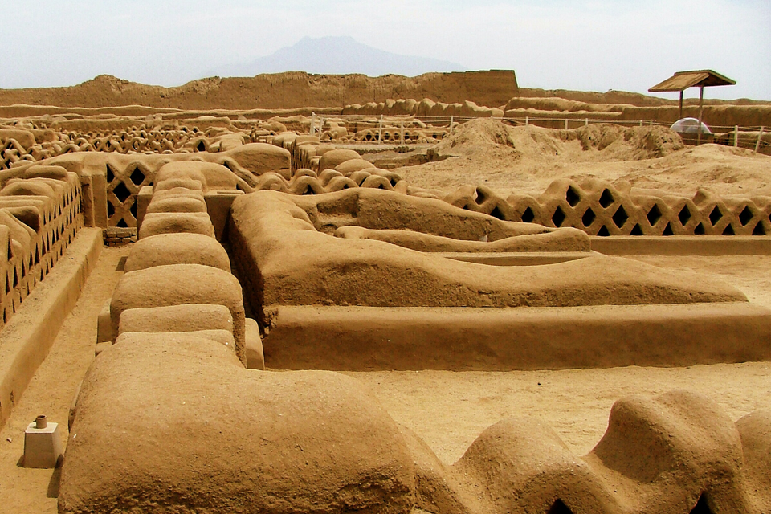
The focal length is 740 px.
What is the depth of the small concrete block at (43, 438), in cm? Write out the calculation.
Endpoints: (42, 415), (42, 468)
Physical span ~ 20.0 cm
Apparent span = 468 - 415 = 53 px
Depth = focal length * physical span / apparent span = 740 * 20.0 / 53 = 279.2 cm
